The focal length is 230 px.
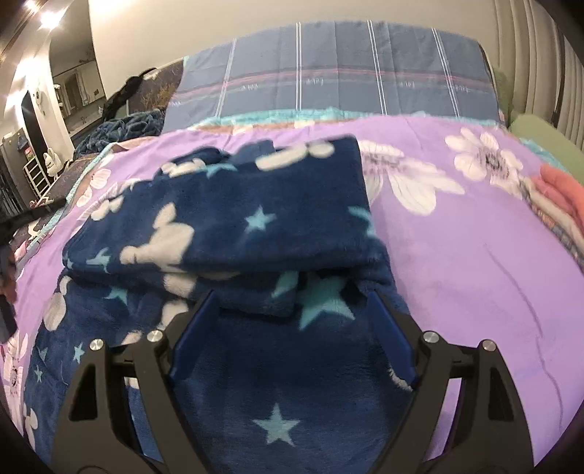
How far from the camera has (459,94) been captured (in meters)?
0.58

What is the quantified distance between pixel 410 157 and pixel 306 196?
0.28 metres

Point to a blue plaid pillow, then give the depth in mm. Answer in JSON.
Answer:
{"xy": [336, 73], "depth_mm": 682}

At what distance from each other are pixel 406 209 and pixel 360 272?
3.61 inches

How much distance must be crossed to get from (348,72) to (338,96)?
12.4 centimetres

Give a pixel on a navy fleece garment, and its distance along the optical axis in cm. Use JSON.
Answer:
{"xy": [226, 226], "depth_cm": 18.0}

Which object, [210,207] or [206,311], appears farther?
[210,207]

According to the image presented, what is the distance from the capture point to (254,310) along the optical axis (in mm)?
149

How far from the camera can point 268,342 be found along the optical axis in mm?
130

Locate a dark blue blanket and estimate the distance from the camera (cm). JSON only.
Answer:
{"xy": [120, 127], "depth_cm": 79.4}

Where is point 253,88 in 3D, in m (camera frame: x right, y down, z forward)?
(-0.157, -0.556, 0.733)

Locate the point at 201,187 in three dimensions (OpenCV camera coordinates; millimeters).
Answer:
(-95, -46, 215)

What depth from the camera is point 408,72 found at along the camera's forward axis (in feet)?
2.08

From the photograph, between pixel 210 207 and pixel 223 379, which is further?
pixel 210 207

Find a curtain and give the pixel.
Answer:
(540, 65)

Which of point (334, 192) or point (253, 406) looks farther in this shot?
point (334, 192)

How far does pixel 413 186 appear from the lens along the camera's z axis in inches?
8.80

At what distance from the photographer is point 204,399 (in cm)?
9.9

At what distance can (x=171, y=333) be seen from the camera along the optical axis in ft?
0.25

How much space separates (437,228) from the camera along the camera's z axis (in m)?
0.17

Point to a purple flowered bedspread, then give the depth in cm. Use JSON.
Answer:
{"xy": [474, 263], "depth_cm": 14.1}

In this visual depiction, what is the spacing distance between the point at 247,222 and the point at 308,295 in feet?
0.25
